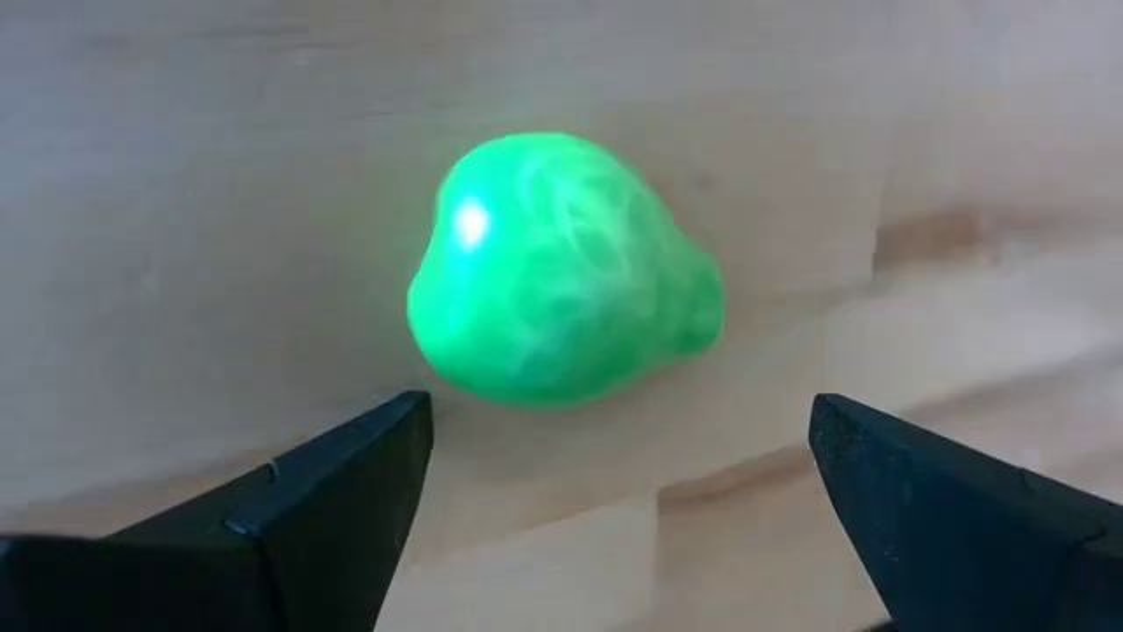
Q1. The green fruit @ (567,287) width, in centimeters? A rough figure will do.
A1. 5

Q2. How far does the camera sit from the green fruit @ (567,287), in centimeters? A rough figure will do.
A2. 8

